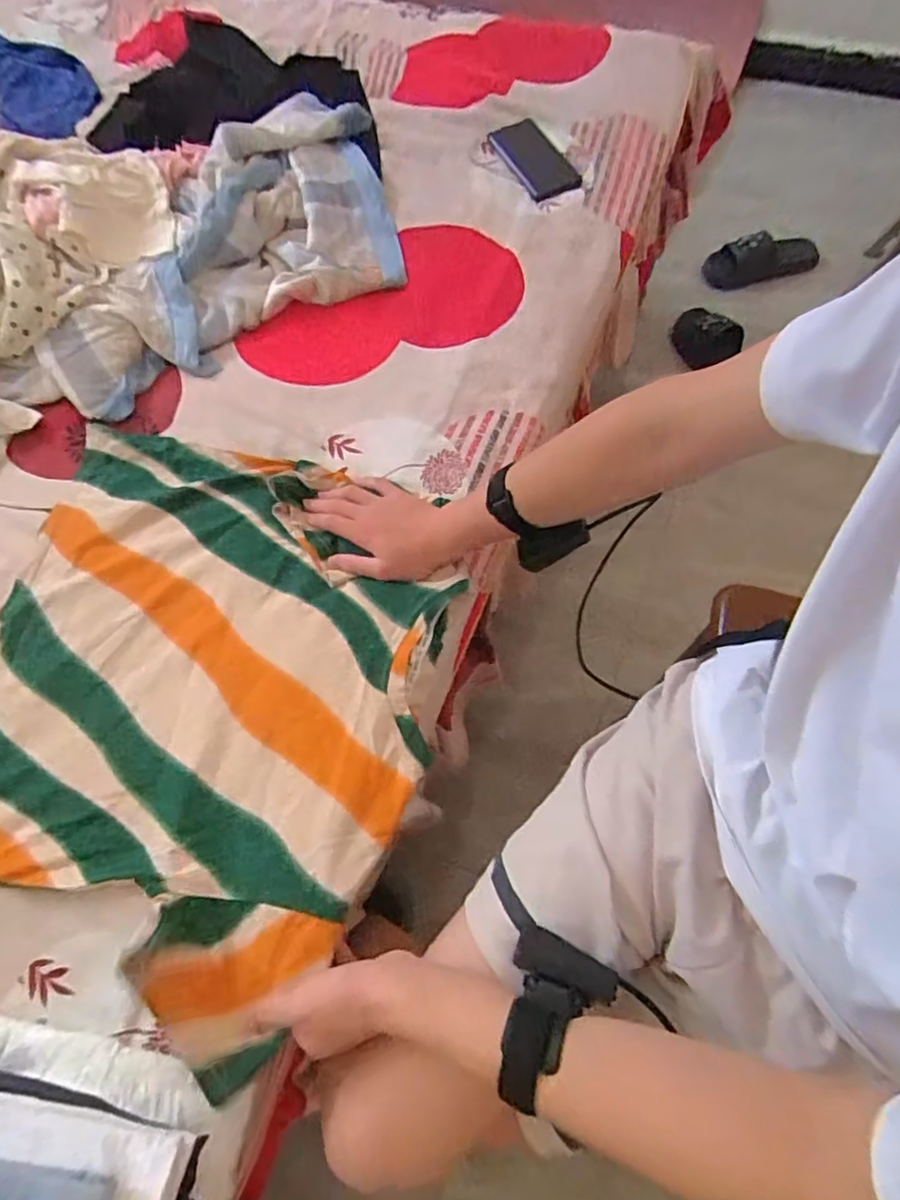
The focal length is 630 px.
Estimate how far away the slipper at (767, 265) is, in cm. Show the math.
Edges: (701, 275), (816, 246)
Actual span parallel to the image plane ≈ 28.6 cm
Apparent span = √((816 - 701)² + (275 - 246)²) = 119 px
Distance from the camera = focal length × actual span / apparent span = 630 × 28.6 / 119 = 151.4 cm
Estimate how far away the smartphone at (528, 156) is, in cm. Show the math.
Edges: (506, 125), (562, 194)
Actual span parallel to the image plane ≈ 13.1 cm
Apparent span = √((562 - 506)² + (194 - 125)²) = 89 px
Distance from the camera = focal length × actual span / apparent span = 630 × 13.1 / 89 = 92.7 cm
